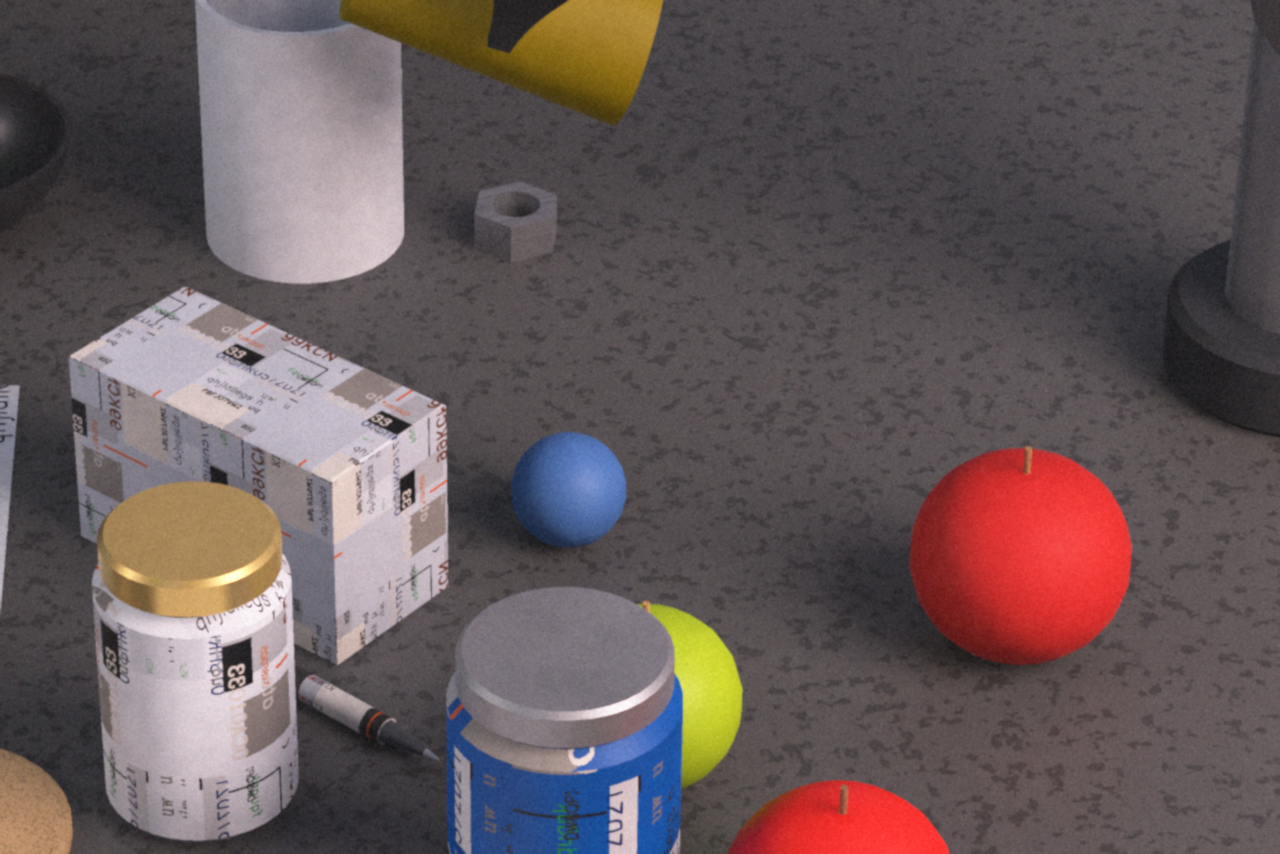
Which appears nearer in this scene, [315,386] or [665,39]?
[315,386]

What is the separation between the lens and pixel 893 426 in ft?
5.596

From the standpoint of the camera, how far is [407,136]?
6.183ft

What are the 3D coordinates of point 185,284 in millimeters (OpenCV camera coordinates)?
(-184, -58, 1784)

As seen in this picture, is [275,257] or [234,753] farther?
[275,257]

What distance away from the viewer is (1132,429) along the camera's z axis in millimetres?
1706

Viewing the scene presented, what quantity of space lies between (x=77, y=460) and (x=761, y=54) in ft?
1.501

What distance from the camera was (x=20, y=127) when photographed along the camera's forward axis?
6.041 feet

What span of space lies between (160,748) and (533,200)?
1.381 feet

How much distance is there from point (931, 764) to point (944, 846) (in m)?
0.121

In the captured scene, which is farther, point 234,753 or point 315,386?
point 315,386

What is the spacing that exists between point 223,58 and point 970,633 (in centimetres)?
40.3

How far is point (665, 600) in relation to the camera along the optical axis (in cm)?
160.9

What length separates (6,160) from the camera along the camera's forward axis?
184.2cm

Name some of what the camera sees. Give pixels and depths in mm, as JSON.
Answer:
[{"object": "jar", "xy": [564, 728], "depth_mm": 1376}, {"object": "box", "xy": [277, 446], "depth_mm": 1545}]

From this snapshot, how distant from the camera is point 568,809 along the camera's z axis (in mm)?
1390

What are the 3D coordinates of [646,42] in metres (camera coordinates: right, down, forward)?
(0.002, -0.143, 1.633)

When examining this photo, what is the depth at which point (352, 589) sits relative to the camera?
1563 millimetres
